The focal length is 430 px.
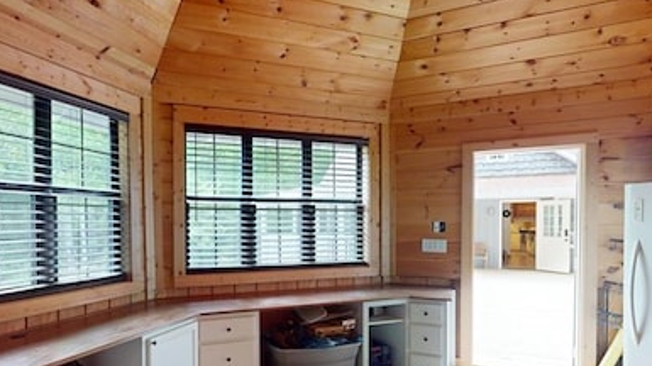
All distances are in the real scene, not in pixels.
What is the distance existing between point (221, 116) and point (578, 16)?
264 centimetres

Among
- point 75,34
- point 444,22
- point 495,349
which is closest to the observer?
point 75,34

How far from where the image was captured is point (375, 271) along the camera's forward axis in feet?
13.4

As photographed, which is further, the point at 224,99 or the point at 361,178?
the point at 361,178

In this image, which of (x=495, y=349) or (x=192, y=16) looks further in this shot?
(x=495, y=349)

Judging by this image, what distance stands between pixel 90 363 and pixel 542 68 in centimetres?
392

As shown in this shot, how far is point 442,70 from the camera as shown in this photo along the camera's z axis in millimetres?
3905

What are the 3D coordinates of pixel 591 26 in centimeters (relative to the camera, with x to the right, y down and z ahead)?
(181, -107, 343)

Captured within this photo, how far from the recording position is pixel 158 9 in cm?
276

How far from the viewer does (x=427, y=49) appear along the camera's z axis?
3782mm

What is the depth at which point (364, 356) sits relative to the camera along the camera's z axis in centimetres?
334

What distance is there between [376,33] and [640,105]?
2.05m

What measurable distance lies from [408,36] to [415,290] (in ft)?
6.82

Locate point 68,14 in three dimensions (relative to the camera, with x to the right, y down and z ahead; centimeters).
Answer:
(-145, -94, 231)

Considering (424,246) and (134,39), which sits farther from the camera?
(424,246)

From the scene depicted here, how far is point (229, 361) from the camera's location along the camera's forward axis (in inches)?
110

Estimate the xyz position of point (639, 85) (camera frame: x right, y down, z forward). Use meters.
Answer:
(2.29, -0.69, 3.66)

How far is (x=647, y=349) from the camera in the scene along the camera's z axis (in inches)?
112

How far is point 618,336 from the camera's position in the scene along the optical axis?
3549mm

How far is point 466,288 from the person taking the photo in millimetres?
3957

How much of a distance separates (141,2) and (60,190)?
4.12 ft

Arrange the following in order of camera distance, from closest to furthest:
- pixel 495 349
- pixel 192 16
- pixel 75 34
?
pixel 75 34 < pixel 192 16 < pixel 495 349

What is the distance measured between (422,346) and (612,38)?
2.64 m
